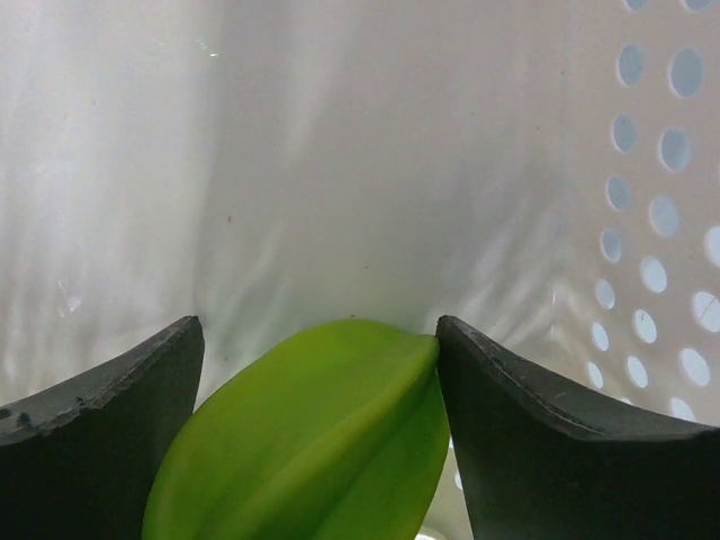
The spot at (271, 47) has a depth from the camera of 11cm.
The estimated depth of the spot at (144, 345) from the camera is 11cm.
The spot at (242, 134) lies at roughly 12cm from the camera.
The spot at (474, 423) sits 11cm from the camera.
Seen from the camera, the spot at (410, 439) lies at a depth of 12cm.
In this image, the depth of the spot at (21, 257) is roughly 13cm.
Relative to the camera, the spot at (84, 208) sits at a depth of 13cm.
